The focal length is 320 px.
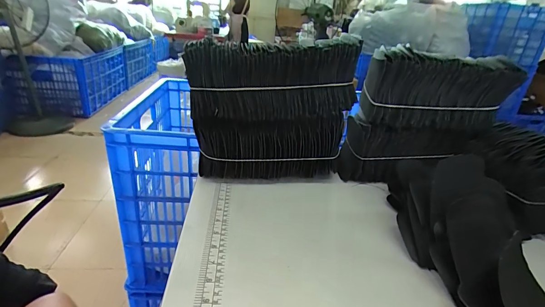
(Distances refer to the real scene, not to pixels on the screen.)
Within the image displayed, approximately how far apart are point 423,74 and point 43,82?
8.889ft

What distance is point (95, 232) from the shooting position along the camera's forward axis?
1663 millimetres

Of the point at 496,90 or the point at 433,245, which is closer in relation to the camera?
the point at 433,245

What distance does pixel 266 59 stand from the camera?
431mm

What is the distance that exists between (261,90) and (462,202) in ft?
0.94

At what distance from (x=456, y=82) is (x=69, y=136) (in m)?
2.46

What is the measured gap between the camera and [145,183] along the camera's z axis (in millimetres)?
640

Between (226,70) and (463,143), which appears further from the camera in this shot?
(463,143)

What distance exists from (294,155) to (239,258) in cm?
18.7

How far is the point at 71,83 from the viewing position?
7.889 feet

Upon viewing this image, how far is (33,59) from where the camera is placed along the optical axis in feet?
7.40

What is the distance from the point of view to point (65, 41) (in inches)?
94.73

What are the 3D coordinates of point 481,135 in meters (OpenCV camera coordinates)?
(0.330, -0.029, 0.500)

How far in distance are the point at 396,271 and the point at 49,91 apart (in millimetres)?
2771

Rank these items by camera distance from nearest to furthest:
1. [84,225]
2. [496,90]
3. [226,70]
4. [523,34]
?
[226,70] → [496,90] → [84,225] → [523,34]

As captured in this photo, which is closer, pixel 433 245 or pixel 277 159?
pixel 433 245

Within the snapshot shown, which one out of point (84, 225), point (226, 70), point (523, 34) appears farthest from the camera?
point (523, 34)

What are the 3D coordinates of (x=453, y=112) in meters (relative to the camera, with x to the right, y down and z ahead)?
(0.270, -0.061, 0.471)

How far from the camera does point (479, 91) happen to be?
0.46 meters

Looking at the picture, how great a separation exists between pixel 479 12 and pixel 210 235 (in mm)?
2496

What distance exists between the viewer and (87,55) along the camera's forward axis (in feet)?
8.11

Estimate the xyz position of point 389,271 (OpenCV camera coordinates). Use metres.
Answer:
(0.133, 0.134, 0.359)

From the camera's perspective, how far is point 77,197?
162.7 centimetres
